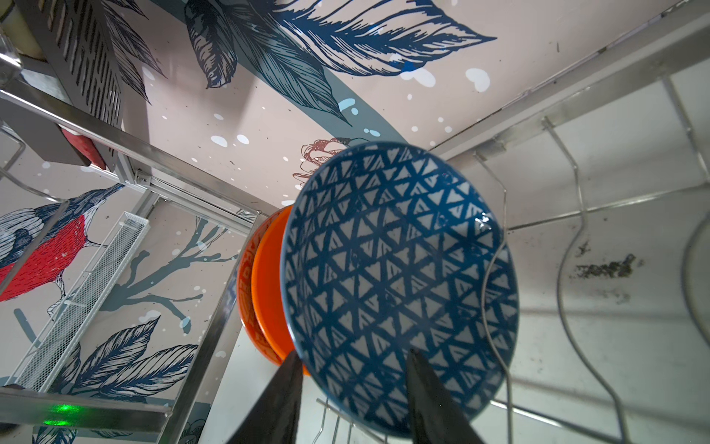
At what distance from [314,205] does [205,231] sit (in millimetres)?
792

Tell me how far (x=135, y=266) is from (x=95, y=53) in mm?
585

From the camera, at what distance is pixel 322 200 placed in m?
0.113

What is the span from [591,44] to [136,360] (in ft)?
3.182

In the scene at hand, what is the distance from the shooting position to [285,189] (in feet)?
1.893

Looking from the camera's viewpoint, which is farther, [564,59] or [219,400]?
[219,400]

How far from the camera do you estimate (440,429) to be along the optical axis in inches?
2.39

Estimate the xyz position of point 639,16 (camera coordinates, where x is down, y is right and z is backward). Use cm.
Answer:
(-14.1, 21.3, -18.6)

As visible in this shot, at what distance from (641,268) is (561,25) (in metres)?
0.192

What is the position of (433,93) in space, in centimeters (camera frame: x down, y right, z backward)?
(-13.4, 9.1, -28.6)

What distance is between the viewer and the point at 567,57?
21.8 cm

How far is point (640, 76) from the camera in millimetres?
163

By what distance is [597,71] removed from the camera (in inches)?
7.63

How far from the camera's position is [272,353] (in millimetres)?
159

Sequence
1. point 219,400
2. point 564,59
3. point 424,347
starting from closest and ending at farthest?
point 424,347 < point 564,59 < point 219,400

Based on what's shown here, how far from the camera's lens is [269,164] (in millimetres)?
511

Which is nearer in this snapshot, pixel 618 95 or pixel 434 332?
pixel 434 332
